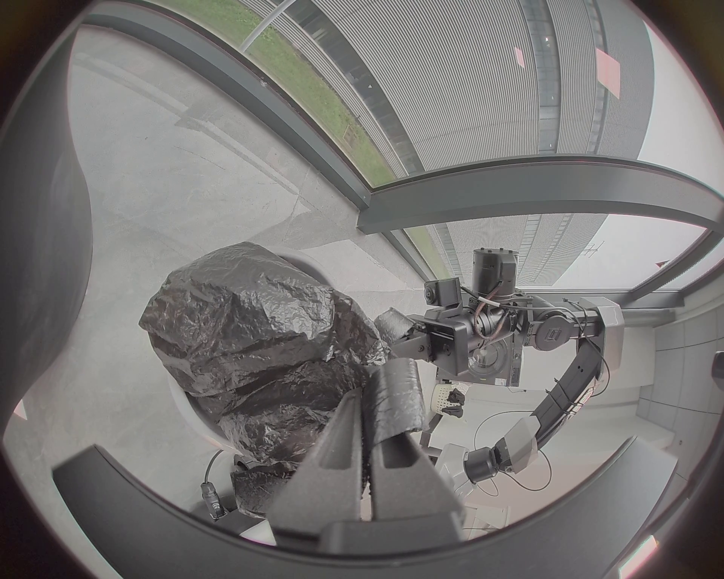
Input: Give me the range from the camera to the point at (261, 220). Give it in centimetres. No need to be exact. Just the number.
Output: 41
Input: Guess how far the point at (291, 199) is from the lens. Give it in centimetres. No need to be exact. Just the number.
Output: 47
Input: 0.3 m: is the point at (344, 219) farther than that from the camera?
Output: Yep
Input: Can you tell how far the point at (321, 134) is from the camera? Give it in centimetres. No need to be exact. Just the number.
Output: 48
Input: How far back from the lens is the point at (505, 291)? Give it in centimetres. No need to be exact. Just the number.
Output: 20
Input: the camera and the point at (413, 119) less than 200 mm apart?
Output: Nope
